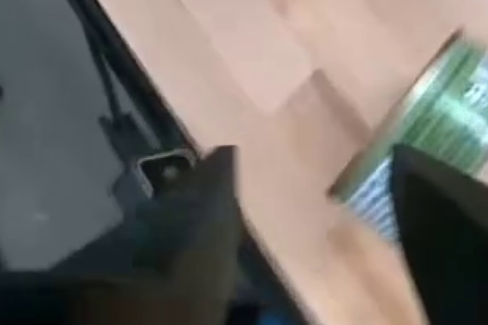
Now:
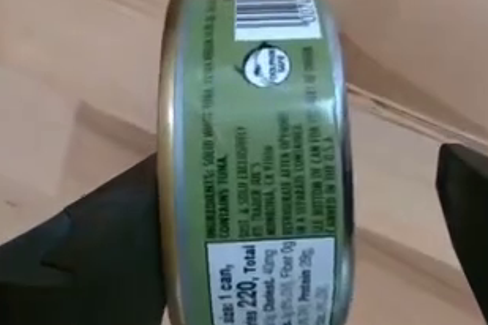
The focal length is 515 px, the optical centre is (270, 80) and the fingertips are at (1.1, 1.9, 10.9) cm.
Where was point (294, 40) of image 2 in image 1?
out of view
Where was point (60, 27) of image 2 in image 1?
[333, 17]
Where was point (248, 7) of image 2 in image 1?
[486, 61]
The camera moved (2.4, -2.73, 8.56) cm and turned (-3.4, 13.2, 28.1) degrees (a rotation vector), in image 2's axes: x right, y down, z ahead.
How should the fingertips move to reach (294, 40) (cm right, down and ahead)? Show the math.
In image 1: out of view, so can't triangulate
Depth by eye: about 9.3 cm
Right of the camera = (x - centre x) * depth / focal length = (294 - 270) * 9.3 / 515 = 0.4 cm
Down from the camera = (y - centre y) * depth / focal length = (40 - 80) * 9.3 / 515 = -0.7 cm
Offset = (right, down, depth) - fingertips = (0.4, -0.7, 9.3) - (1.1, 1.9, 10.9) = (-0.7, -2.6, -1.6) cm
Between the fingers? no
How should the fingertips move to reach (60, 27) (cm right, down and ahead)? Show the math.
In image 1: (333, 17)
Lens distortion: small
Without the rotation = (333, 17) rotated by (3.4, -13.2, -28.1) degrees = (173, -7)
Parallax in x = 173 - 60 = 113 px
Pixels from centre = 173 - 270 = -97 px
Depth = (focal length * move right - pixels from centre * move ahead) / parallax = (515 * 2.4 - (-97) * 8.56) / 113 = (1236 - (-830.32)) / 113 = 2066.32 / 113 = 18.3 cm
Right of the camera = (x - centre x) * depth / focal length = (60 - 270) * 18.3 / 515 = -7.5 cm
Down from the camera = (y - centre y) * depth / focal length = (27 - 80) * 18.3 / 515 = -1.9 cm
Offset = (right, down, depth) - fingertips = (-7.5, -1.9, 18.3) - (1.1, 1.9, 10.9) = (-8.6, -3.8, 7.4) cm
Between the fingers? no
